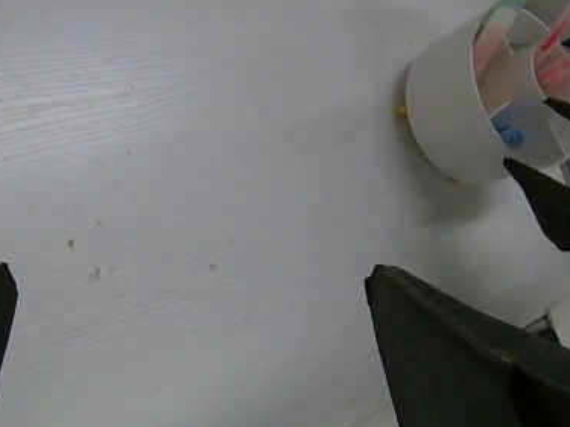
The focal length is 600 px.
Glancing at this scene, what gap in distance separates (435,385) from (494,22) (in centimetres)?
45.2

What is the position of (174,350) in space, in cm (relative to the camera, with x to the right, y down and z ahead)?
(-7.8, 9.6, 41.3)

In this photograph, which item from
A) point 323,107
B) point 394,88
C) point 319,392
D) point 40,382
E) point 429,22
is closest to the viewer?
point 40,382

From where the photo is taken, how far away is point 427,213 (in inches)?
22.96

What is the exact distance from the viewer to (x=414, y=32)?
62.0cm

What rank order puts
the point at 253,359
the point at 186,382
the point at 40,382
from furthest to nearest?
1. the point at 253,359
2. the point at 186,382
3. the point at 40,382

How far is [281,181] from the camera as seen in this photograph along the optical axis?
0.493 meters

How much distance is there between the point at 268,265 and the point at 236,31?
0.643 feet

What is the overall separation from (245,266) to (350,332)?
0.369ft

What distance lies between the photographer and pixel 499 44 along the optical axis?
1.762 feet

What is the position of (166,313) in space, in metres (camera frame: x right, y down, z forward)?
(-0.084, 0.071, 0.415)

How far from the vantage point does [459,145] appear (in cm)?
53.5

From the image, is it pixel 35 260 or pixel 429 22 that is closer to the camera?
pixel 35 260

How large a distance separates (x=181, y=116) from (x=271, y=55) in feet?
0.357

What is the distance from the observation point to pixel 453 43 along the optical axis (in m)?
0.532

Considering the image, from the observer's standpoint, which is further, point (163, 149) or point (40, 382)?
point (163, 149)

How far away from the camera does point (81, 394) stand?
0.371m

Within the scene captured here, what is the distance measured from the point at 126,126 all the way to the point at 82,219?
0.253ft

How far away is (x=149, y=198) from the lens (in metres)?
0.423

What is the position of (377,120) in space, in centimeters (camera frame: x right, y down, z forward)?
(8.5, -8.6, 56.7)

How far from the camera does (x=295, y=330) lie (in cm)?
47.4

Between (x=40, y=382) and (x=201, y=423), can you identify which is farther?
(x=201, y=423)

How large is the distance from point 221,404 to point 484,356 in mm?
362
